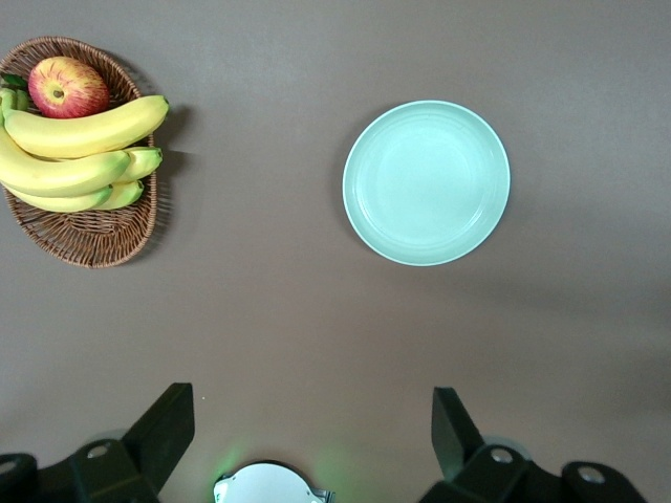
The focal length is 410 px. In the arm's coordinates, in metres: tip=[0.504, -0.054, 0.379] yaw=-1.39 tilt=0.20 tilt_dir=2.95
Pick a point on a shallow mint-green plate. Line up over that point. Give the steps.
Shallow mint-green plate: at (427, 177)
Where the gripper would land: (351, 224)
Offset right in the image: about 0.095 m
Offset up in the image: about 0.060 m
Image right, in the arm's axes = (cos(yaw), sin(yaw)) = (cos(-1.39), sin(-1.39)) = (0.180, -0.984)
Image up, in the arm's axes = (-sin(yaw), cos(yaw)) = (0.984, 0.180)
Move = offset right * image right + offset up * image up = 0.095 * (0.180, -0.984) + 0.060 * (0.984, 0.180) = (0.076, -0.083) m
New position = tip + move = (0.504, -0.054) + (0.076, -0.083) = (0.580, -0.137) m
Distance to move = sqrt(0.076^2 + (-0.083)^2) = 0.113 m
Lined up before the move (within 0.02 m)? 0.113 >= 0.02, so no
